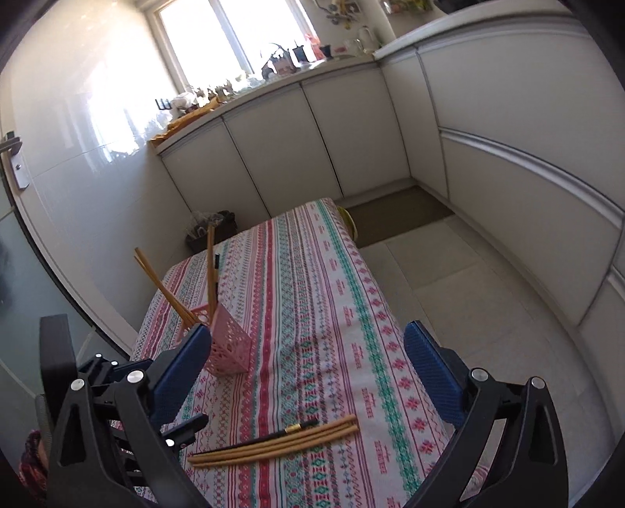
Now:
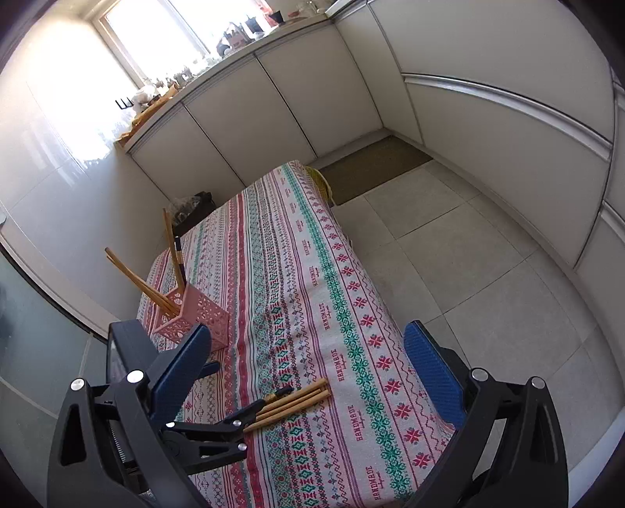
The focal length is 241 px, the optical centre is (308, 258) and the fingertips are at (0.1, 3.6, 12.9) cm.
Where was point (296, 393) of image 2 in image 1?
[322, 426]
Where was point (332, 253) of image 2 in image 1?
[367, 296]
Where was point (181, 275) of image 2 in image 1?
[215, 294]
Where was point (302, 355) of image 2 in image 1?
[331, 390]
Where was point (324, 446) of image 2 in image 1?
[346, 478]
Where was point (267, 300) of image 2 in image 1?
[296, 333]
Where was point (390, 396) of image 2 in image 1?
[417, 433]
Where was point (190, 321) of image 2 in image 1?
[218, 341]
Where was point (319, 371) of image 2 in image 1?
[348, 407]
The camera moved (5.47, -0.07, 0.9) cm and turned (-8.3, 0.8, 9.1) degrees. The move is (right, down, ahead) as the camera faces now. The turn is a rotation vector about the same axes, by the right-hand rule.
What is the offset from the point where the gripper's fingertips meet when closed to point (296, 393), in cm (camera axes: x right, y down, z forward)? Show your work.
Match in image 1: (322, 426)
Lens distortion: too large to triangulate
Depth by eye ~ 24.2 cm
Right of the camera ~ -1.3 cm
Down from the camera ~ 15.2 cm
Offset = (right, down, depth) - fingertips = (-1.3, 15.2, 24.2) - (0.1, 3.6, 12.9) = (-1.4, 11.6, 11.3) cm
If I closed now, would that point be between the fingertips? no
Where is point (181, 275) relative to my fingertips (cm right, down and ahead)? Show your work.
Match in image 1: (215, 294)
Lens distortion: too large to triangulate
Depth by eye ~ 32.1 cm
Right of the camera ~ -18.7 cm
Down from the camera ~ 2.5 cm
Offset = (right, down, depth) - fingertips = (-18.7, 2.5, 32.1) - (0.1, 3.6, 12.9) = (-18.8, -1.1, 19.2) cm
If I closed now, would that point be between the fingertips? no
